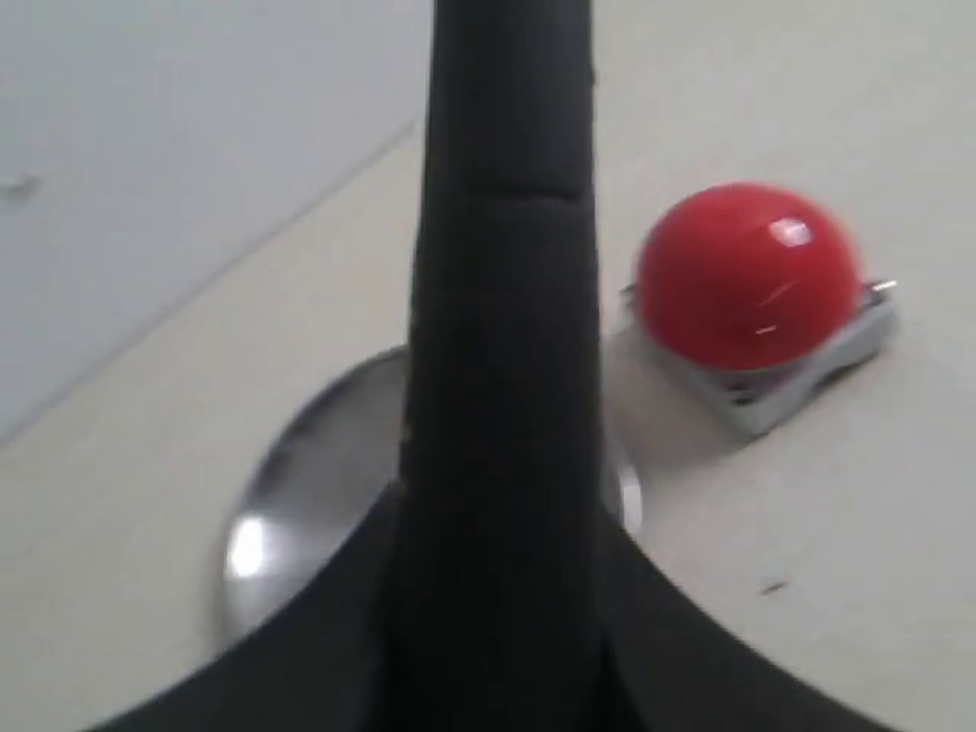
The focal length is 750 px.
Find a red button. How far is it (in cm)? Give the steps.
Location: (748, 273)
Edges: (748, 183), (748, 369)
Apparent size = 369 - 183 = 186 px
Real size ~ 7.7 cm
Distance from the camera = focal length * real size / apparent size = 750 * 7.7 / 186 = 31.0 cm
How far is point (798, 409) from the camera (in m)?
0.320
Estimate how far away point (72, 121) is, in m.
0.427
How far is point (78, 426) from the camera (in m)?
0.500
